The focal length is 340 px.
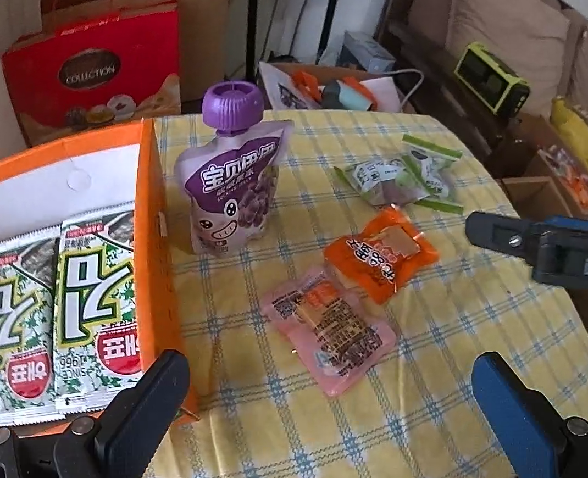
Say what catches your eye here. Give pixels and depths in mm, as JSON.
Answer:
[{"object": "orange box", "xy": [152, 243], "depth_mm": 153}, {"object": "orange packet", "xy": [380, 257], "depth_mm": 240}, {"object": "pink packet", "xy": [331, 328], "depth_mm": 207}, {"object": "purple-capped pouch", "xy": [232, 188], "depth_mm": 205}]

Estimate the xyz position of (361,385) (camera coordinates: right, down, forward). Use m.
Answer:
(0.040, 0.089, 0.190)

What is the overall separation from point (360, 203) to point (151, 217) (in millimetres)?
180

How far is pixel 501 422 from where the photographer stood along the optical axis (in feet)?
0.24

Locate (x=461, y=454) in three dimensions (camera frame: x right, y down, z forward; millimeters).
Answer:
(102, 136, 162)

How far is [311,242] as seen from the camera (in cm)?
25.4

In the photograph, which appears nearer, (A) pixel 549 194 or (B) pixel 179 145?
(B) pixel 179 145

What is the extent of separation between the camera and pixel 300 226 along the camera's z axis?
10.34 inches

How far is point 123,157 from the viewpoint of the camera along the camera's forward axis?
21.0 cm

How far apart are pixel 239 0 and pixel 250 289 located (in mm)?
893

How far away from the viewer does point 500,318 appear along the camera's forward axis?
0.23m

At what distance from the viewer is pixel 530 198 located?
51.6cm

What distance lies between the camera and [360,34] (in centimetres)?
93.8

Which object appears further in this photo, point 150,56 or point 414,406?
point 150,56

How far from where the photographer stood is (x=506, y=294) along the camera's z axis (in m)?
0.25

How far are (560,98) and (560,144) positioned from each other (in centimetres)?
31.7

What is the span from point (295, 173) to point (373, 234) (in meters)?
0.09

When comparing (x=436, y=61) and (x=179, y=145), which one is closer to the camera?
(x=179, y=145)
